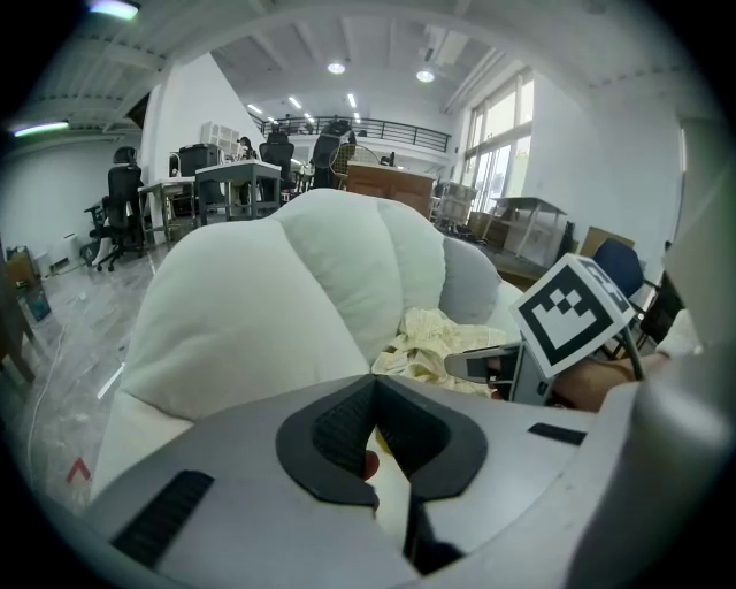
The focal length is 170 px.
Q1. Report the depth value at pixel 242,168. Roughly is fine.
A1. That's 0.95 m.

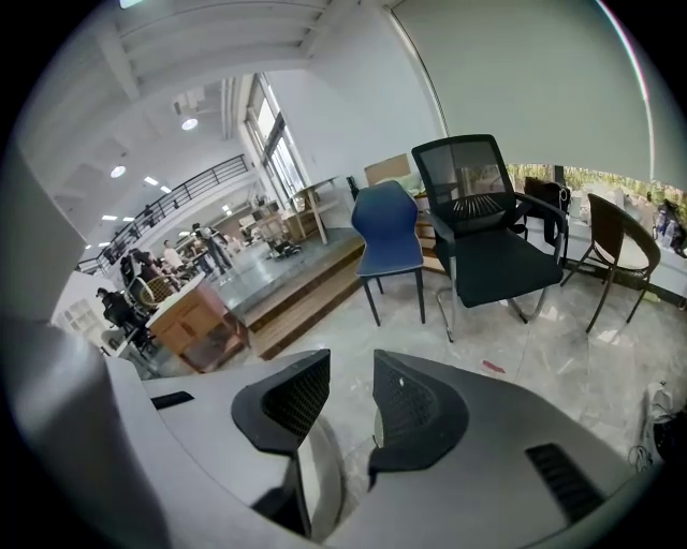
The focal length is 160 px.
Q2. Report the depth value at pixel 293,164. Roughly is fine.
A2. That's 3.42 m.

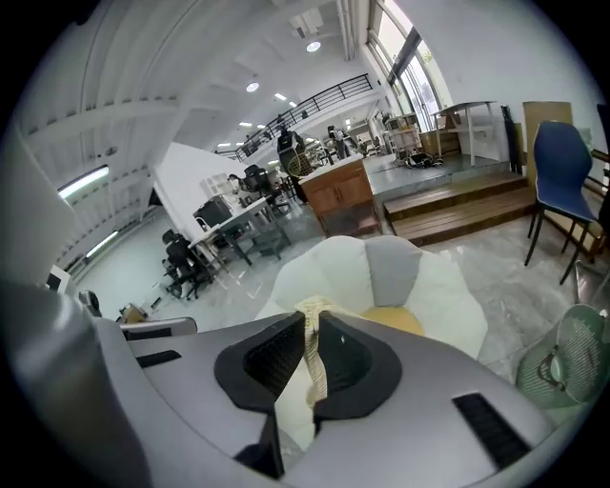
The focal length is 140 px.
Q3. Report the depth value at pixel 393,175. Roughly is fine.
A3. That's 1.82 m.

